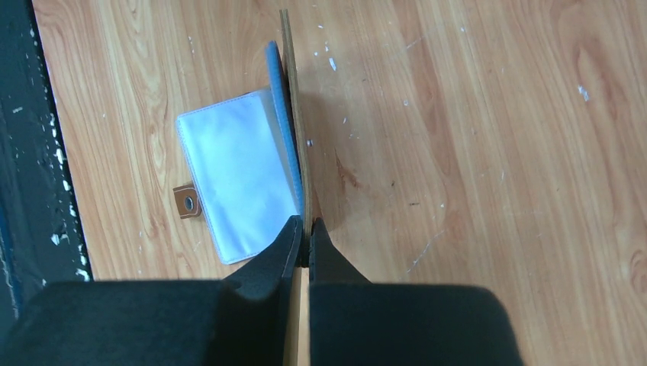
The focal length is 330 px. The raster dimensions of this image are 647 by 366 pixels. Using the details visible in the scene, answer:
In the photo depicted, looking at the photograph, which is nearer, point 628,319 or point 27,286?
point 628,319

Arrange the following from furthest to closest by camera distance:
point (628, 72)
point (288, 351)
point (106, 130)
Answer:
1. point (106, 130)
2. point (628, 72)
3. point (288, 351)

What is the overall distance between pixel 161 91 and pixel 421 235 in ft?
0.676

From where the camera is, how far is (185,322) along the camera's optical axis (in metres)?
0.031

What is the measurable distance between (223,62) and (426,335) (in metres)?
0.232

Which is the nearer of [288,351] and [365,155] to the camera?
[288,351]

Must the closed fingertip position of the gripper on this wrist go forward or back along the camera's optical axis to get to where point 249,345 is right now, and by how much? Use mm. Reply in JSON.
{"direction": "back", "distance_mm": 100}

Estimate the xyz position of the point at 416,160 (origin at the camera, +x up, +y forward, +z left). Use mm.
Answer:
(13, 208, -61)

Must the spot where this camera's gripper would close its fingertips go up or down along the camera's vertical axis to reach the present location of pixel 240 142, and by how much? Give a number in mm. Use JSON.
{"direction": "up", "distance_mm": 43}

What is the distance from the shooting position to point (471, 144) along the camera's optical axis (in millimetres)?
203

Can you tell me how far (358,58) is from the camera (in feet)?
0.699

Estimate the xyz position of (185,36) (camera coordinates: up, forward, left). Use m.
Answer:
(0.102, 0.231, 0.096)

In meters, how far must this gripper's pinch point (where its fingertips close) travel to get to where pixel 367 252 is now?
0.079

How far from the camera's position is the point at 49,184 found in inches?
9.82

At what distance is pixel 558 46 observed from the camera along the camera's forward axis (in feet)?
0.640

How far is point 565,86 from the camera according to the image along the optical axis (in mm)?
195

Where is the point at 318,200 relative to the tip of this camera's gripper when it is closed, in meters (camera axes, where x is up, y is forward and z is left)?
(0.006, 0.069, -0.004)

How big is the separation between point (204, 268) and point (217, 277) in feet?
0.040

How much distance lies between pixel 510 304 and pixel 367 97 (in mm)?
157

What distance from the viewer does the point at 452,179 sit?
20.5cm

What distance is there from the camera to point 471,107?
0.203 metres

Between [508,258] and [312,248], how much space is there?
155 mm

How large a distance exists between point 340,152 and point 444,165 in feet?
0.216

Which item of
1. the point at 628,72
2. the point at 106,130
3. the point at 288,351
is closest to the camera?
the point at 288,351

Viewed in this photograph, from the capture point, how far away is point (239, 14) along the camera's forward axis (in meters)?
0.225

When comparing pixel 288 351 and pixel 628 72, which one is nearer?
pixel 288 351

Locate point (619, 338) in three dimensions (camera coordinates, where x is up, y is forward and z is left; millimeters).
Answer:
(-93, 192, -176)
